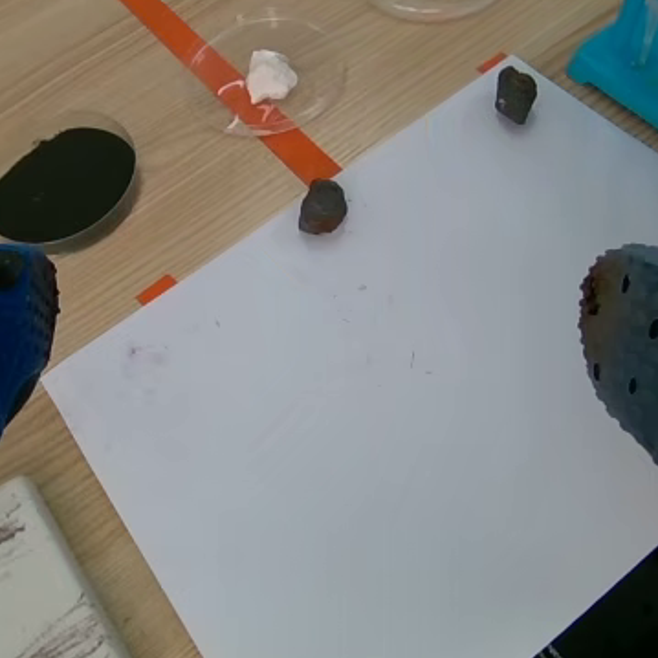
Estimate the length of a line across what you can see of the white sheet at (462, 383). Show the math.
Real size ≈ 18.7 cm
Edge pixels: (348, 218), (605, 591)
Size in pixels = √((605 - 348)² + (591 - 218)²) = 453 px
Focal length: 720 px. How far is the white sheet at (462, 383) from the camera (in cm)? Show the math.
Depth = focal length × real size / size in pixels = 720 × 18.7 / 453 = 29.7 cm
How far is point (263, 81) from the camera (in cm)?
39.0
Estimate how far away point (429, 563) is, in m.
0.266
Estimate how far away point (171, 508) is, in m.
0.290
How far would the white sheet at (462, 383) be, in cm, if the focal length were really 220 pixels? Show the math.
Depth = focal length × real size / size in pixels = 220 × 18.7 / 453 = 9.1 cm
